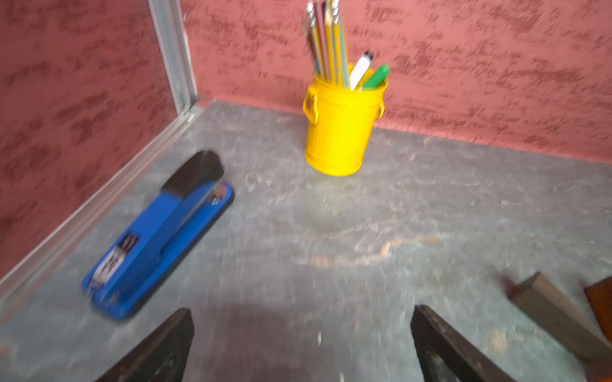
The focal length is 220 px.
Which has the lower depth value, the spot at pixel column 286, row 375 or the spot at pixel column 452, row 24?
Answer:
the spot at pixel column 286, row 375
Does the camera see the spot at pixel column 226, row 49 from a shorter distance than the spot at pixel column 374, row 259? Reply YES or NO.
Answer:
NO
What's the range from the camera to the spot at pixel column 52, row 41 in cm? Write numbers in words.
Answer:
twenty-four centimetres
